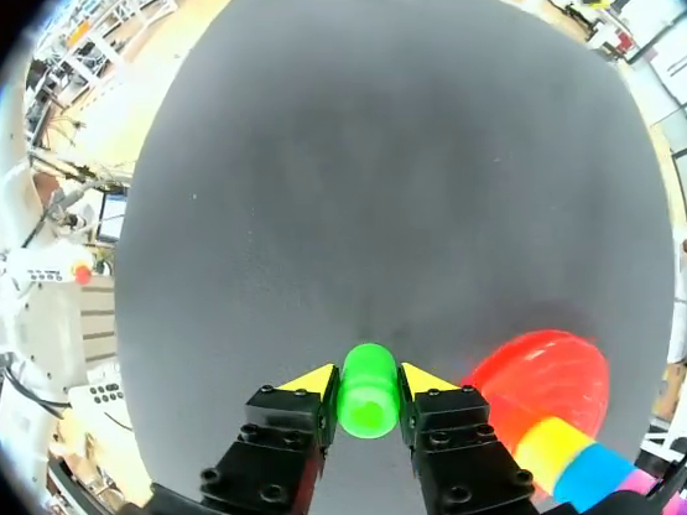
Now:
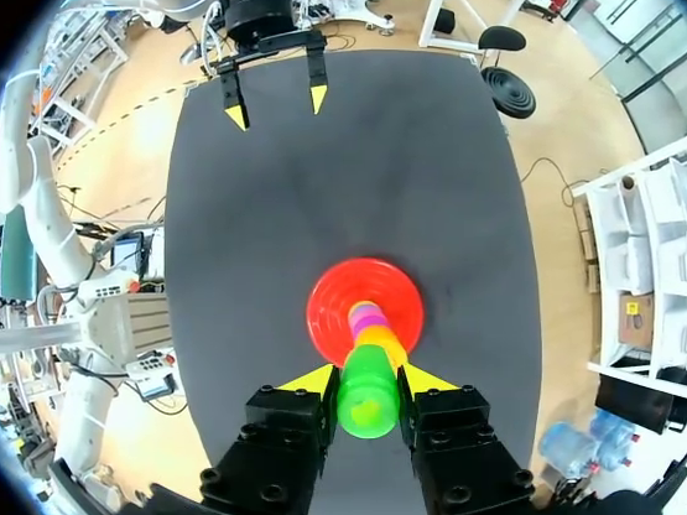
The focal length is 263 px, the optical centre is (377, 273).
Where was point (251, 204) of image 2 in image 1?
[326, 148]
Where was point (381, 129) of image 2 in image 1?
[570, 105]
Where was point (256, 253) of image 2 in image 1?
[321, 271]
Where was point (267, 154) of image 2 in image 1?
[378, 65]
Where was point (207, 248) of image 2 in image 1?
[195, 230]
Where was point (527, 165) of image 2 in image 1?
hidden
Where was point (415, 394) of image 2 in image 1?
on the gripper
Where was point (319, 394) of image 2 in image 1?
on the gripper
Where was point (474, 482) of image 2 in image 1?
on the gripper
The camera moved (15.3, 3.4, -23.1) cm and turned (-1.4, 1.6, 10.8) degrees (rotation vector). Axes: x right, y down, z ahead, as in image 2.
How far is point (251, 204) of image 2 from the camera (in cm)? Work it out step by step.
In image 1: (326, 148)
Lens distortion: too large to triangulate
Estimated depth ≈ 38.7 cm
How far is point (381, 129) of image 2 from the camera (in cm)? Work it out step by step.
In image 1: (570, 105)
Lens distortion: too large to triangulate
Estimated depth ≈ 40.5 cm
